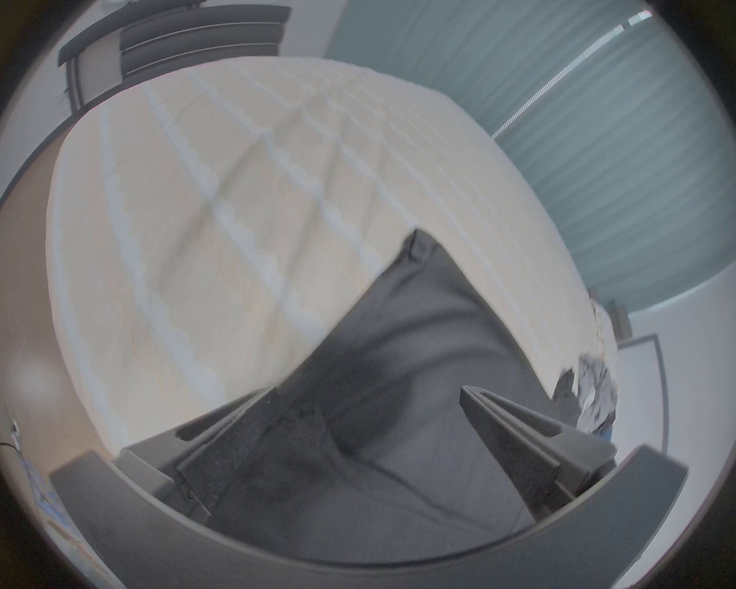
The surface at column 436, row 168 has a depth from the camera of 11.0 inches.
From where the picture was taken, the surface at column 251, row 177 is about 5.6 inches away.
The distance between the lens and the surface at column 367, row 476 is 4.1 inches.
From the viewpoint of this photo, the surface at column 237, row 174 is 5.4 inches away.
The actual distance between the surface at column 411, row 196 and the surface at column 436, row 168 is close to 4.6 inches.
